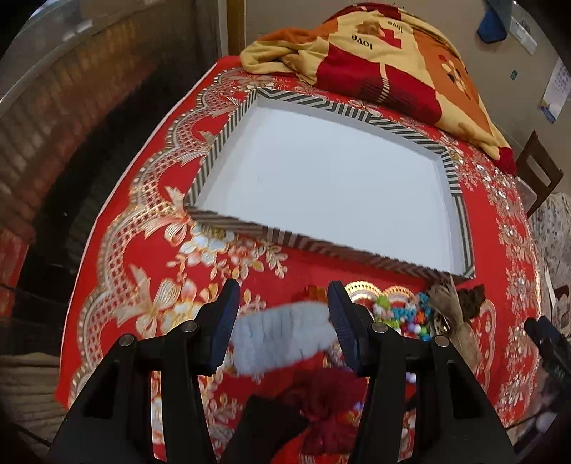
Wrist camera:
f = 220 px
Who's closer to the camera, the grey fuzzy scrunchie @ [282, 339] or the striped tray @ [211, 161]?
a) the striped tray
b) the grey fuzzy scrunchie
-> b
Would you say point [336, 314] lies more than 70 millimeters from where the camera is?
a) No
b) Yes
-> b
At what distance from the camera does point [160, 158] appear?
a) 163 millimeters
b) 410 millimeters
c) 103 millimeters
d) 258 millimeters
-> d
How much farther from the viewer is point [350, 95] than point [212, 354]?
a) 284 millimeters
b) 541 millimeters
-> a
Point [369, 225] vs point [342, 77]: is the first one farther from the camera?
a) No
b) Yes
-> a
